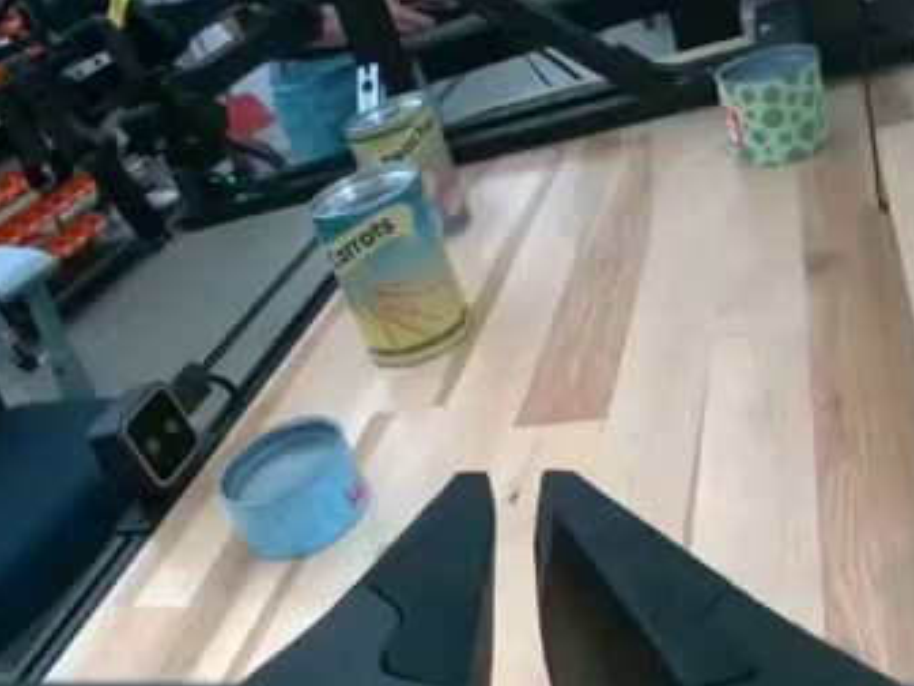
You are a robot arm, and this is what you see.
(1) Going from the top of the image toward the bottom, which do you get to later: the silver-topped can located at x=376, y=221 or the blue-topped can located at x=292, y=477?
Solution: the blue-topped can
(2) After a vertical flip (top swapped with bottom), which half of the image would the blue-topped can located at x=292, y=477 be in, left or right?
Solution: left
(3) Suppose the planner mirrors the frame horizontally. Which side, left or right, holds the blue-topped can located at x=292, y=477?
Solution: right
